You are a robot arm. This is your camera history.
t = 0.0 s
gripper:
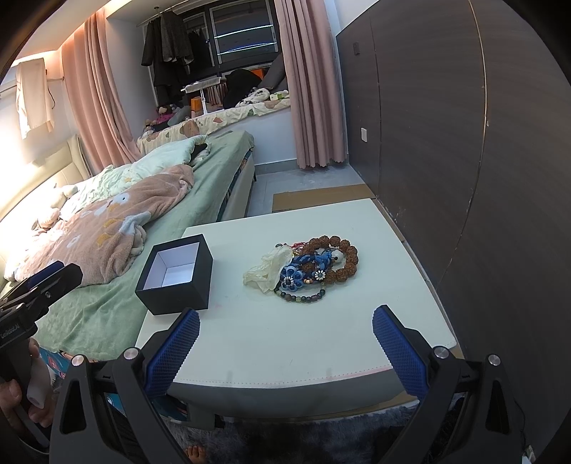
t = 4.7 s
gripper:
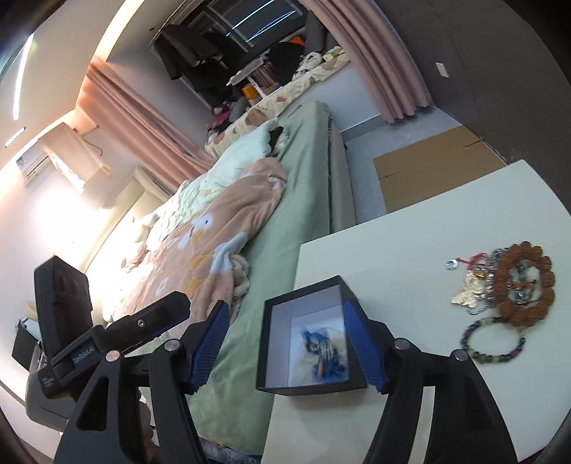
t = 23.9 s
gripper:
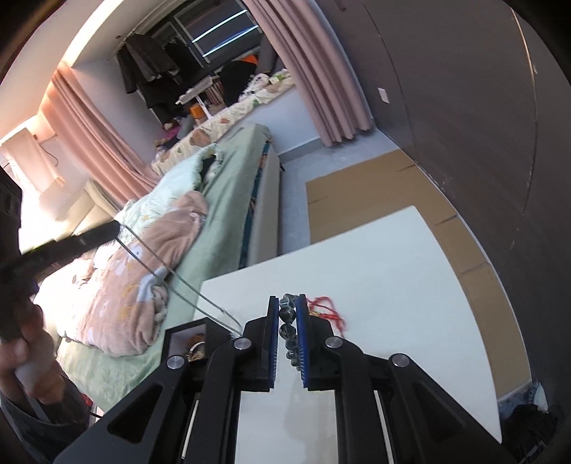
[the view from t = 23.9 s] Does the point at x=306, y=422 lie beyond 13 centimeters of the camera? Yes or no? yes
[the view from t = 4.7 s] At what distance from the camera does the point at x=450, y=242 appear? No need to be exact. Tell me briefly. About 21 centimeters.
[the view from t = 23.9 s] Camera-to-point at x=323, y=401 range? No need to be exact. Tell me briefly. About 20 centimeters from the camera.
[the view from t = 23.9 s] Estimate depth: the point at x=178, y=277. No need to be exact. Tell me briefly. Close to 51 centimeters.
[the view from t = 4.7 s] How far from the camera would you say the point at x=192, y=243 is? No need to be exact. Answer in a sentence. It's about 56 centimeters away.
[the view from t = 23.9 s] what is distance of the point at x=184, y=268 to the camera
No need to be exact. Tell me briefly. Close to 54 centimeters.
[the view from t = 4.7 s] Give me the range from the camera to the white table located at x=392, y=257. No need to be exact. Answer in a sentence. It's about 26 centimeters away.
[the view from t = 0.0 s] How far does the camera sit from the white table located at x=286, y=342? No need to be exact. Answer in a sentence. I'd estimate 25 centimeters.
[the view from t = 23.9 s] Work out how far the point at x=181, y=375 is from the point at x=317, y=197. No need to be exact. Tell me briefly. 125 centimeters or so.
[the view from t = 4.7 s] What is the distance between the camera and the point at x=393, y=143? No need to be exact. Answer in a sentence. Its depth is about 119 centimeters.
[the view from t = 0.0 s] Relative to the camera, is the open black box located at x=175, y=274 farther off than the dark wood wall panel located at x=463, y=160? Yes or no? no
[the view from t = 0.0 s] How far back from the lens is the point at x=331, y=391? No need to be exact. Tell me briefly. 22 centimeters from the camera.
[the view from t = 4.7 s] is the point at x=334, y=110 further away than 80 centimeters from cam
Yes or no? yes
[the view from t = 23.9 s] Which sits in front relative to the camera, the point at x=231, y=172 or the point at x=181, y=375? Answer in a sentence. Pretty sure it's the point at x=181, y=375.
